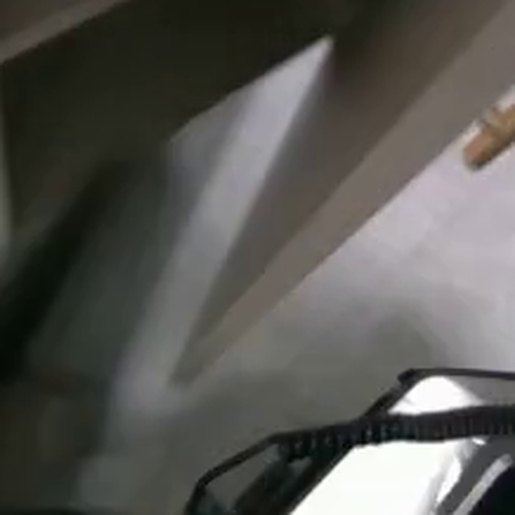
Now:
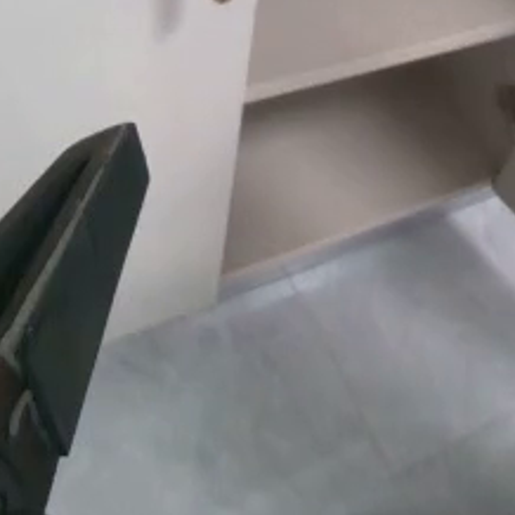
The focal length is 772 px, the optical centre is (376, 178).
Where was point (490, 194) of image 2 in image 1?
[313, 37]
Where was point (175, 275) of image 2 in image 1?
out of view
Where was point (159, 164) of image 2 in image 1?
out of view
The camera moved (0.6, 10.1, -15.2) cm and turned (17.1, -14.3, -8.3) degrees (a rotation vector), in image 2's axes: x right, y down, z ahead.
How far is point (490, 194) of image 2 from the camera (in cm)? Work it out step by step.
In image 1: (313, 37)
Lens distortion: small
Without the rotation = (313, 37) rotated by (-17.1, 14.3, 8.3) degrees = (512, 276)
Disparity in y = 276 - 194 = 82 px
Pixels from centre = 276 - 178 = 98 px
Depth = (focal length * move down - pixels from centre * move ahead) / disparity = (772 * 10.1 - 98 * (-15.2)) / 82 = (7797.2 - (-1489.6)) / 82 = 9286.8 / 82 = 113.3 cm
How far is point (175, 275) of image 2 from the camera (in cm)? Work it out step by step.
In image 1: out of view, so can't triangulate
Estimated depth ~ 72.0 cm
